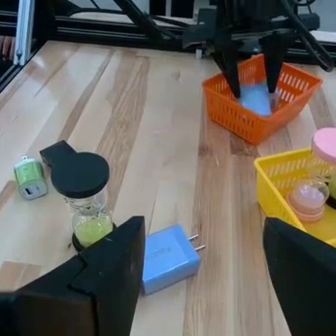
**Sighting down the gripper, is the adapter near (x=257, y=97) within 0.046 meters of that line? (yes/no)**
No.

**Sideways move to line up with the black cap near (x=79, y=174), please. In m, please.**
left 0.087

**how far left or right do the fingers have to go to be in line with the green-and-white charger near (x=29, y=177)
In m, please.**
left 0.168

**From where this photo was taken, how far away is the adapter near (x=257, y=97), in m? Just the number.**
0.466

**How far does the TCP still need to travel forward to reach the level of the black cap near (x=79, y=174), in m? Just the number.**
0.140

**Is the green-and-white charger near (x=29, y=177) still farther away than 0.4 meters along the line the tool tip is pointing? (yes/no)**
No.

